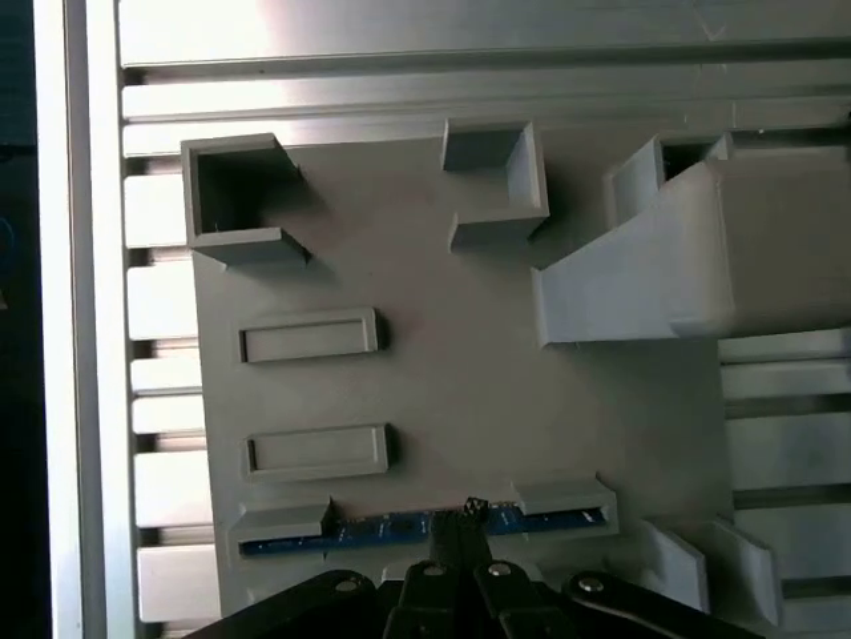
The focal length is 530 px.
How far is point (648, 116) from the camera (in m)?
0.231
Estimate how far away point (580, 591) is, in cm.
11.0
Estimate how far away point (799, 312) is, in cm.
8.2
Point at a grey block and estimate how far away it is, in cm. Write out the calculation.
Position in the image: (323, 453)
Opposite edges: (246, 460), (387, 448)
Apparent span = √((387 - 246)² + (460 - 448)²) = 142 px
True span ≈ 5.5 cm
Distance from the camera = focal length · true span / apparent span = 530 · 5.5 / 142 = 20.5 cm
